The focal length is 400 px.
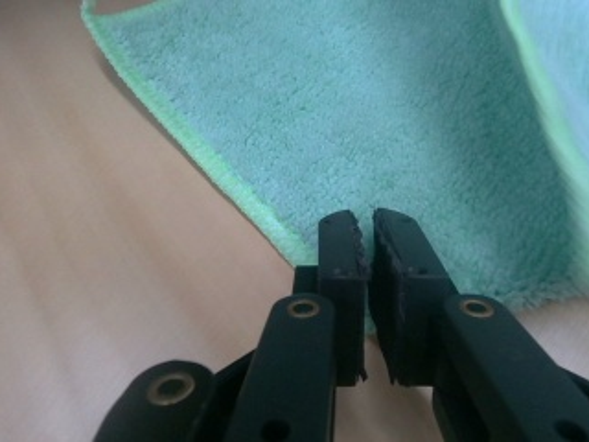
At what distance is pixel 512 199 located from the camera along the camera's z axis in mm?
92

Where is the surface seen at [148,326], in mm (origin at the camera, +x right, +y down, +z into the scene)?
(-43, 31, 121)

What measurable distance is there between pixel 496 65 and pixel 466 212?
5.2cm

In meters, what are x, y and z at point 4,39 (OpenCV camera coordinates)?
(-0.133, -0.084, 0.196)

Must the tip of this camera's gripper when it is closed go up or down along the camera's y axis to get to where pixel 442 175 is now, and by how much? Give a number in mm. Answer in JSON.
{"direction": "up", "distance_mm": 18}

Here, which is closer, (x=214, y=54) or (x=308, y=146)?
(x=308, y=146)

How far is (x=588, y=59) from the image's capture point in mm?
106

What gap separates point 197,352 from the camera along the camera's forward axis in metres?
0.114

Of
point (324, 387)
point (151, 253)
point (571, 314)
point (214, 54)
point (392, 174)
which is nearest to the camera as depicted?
point (324, 387)

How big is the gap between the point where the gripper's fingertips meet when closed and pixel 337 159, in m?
0.024

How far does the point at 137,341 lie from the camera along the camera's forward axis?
0.395ft

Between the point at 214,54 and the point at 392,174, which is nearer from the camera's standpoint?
the point at 392,174

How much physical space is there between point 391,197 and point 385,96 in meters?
0.038

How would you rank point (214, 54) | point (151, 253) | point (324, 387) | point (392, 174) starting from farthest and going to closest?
point (214, 54) → point (151, 253) → point (392, 174) → point (324, 387)

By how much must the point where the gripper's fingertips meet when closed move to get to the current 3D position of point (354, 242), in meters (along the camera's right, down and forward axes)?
(-0.006, -0.002, -0.026)

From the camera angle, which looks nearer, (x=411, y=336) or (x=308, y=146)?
(x=411, y=336)

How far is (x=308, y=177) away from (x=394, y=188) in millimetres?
24

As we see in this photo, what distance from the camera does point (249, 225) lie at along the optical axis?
0.112 metres

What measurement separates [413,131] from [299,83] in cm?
4.3

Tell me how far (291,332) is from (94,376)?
0.083m

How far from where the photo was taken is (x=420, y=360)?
73 mm

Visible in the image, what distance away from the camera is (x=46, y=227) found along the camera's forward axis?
14.5cm

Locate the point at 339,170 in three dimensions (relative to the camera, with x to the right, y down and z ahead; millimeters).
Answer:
(13, -14, 109)

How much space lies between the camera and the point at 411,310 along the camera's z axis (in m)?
0.072

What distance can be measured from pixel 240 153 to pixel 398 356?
0.246 feet

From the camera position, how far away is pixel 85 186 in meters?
0.150

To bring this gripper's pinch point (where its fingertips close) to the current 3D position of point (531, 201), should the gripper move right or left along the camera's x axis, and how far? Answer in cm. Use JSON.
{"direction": "right", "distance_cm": 3.8}
